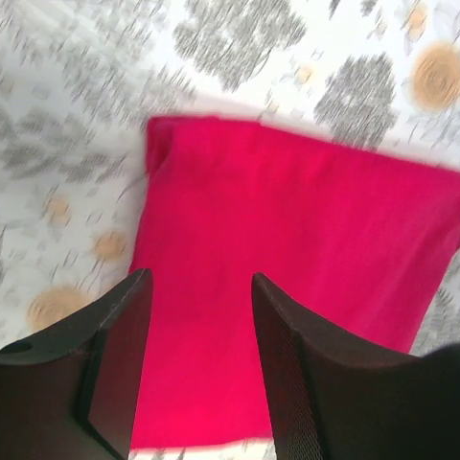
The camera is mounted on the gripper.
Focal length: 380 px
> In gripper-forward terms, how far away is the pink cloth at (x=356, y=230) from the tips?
7.0cm
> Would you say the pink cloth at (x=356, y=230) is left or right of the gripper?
Right
